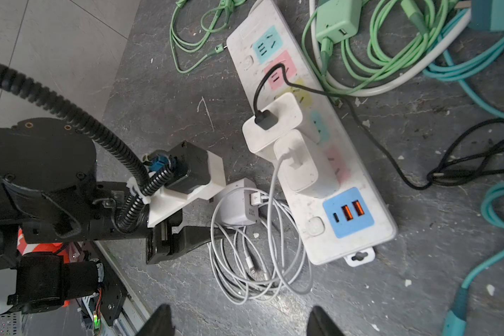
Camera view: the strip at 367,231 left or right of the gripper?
Right.
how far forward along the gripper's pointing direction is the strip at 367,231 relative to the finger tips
0.099 meters.
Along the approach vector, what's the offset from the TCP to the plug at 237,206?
0.181 meters.
